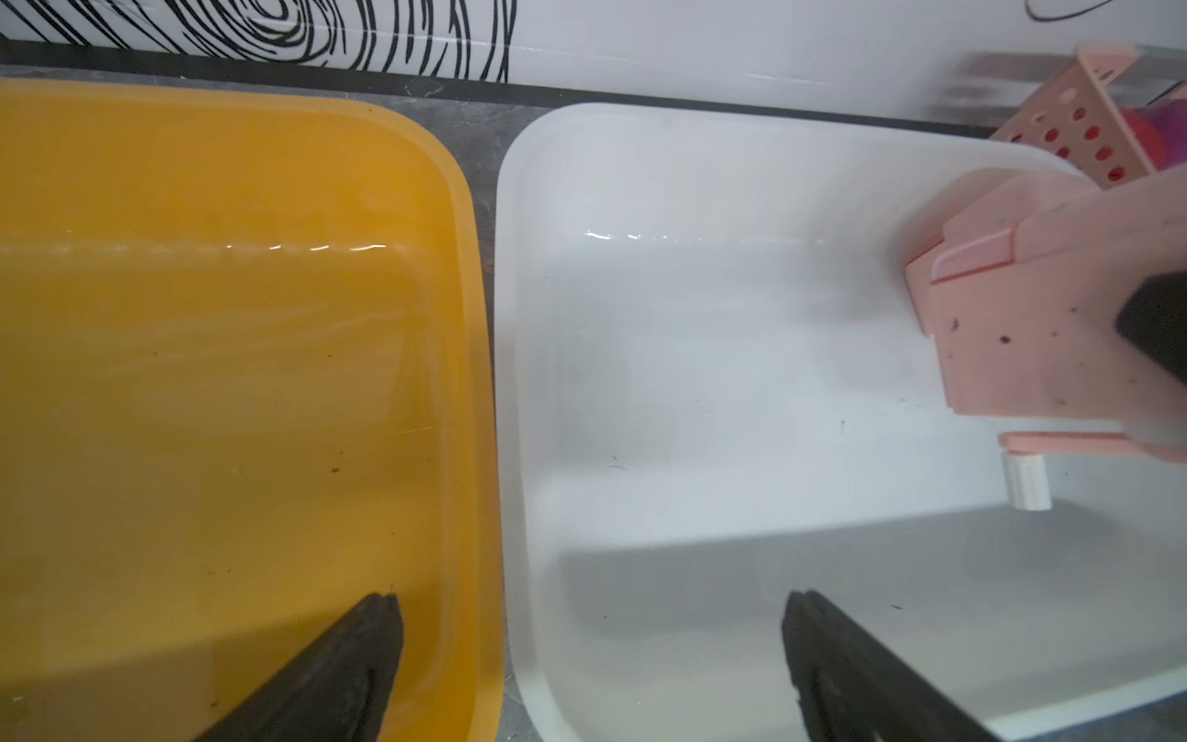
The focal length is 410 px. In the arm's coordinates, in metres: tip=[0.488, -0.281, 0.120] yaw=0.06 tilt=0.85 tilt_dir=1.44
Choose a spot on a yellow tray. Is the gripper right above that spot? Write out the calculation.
Yellow tray: pixel (249, 415)
Spot straight below the gripper: (542, 575)
Gap right in the picture ≈ -0.135 m
Gap up in the picture ≈ 0.064 m
Picture right, in the arm's axes = (cos(yaw), sin(yaw)) = (cos(0.06), sin(0.06)) = (0.998, 0.060)
Picture up, in the arm's axes = (-sin(yaw), cos(yaw)) = (-0.060, 0.998)
Move = gap right × picture right + gap up × picture up = -0.135 × (0.998, 0.060) + 0.064 × (-0.060, 0.998) = (-0.139, 0.056) m
Target = tip + move = (0.488, -0.281) + (-0.139, 0.056) = (0.349, -0.225) m
Distance to move = √((-0.139)² + 0.056²) = 0.150 m
Lined up (within 0.02 m)? 0.150 ≥ 0.02, so no
